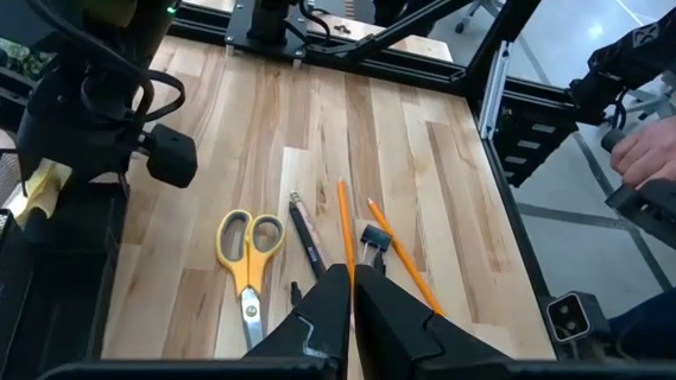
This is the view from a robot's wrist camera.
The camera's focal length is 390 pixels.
Q: i need the depth for the dark pen at 305,239
I need it in cm.
A: 43.1
Q: how far left-right is the scissors at 248,257 relative to the hand
I need it in cm. Use signs: + is right.
A: -8.8
Q: How far to go forward till I'm level with the scissors at 248,257 (cm)?
A: 26.1
Q: L/R offset to the dark pen at 305,239 from the tips (cm)? Use signs: + is right.
A: -3.1
